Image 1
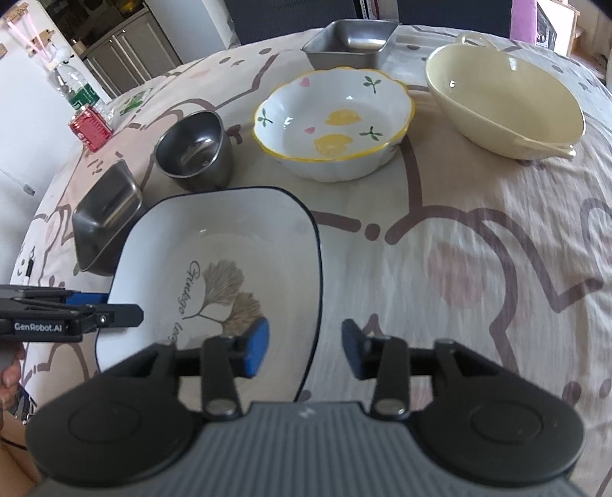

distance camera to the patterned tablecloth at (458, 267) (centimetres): 18.6
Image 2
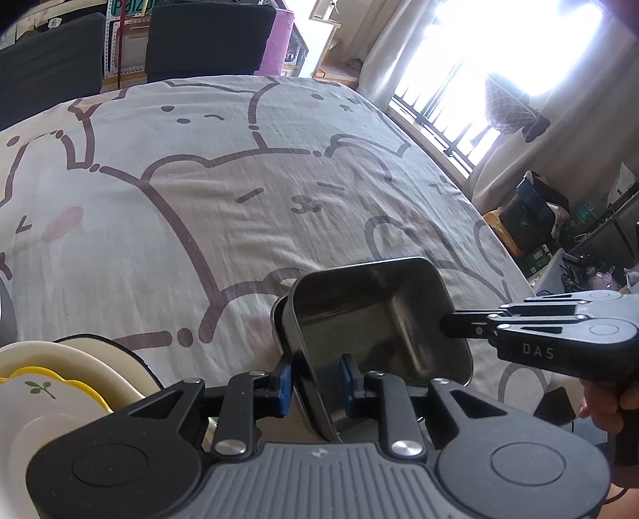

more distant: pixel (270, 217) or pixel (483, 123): pixel (483, 123)
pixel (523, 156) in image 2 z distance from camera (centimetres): 147.2
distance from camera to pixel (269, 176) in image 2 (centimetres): 31.7
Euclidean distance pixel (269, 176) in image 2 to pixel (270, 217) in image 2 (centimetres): 6.4
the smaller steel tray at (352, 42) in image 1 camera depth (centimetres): 34.6
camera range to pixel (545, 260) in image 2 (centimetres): 136.9
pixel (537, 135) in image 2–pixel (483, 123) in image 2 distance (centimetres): 72.2
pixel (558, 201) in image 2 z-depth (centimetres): 138.9
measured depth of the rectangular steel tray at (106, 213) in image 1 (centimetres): 31.2
